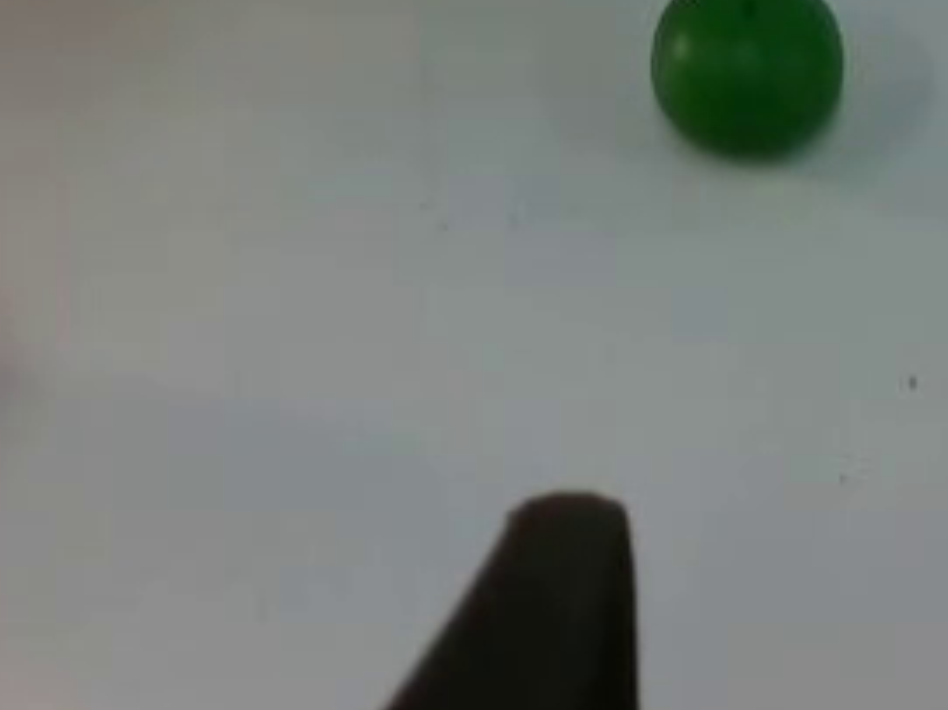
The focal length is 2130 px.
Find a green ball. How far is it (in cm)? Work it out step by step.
Pixel: (746, 50)
Endpoints: (652, 61), (841, 61)
Size in pixels = 841 − 652 = 189 px
Real size ≈ 4.1 cm
Depth = focal length × real size ÷ size in pixels = 2130 × 4.1 ÷ 189 = 46.2 cm
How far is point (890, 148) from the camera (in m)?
0.478
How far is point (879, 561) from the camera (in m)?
0.413
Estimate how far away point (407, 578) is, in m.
0.417
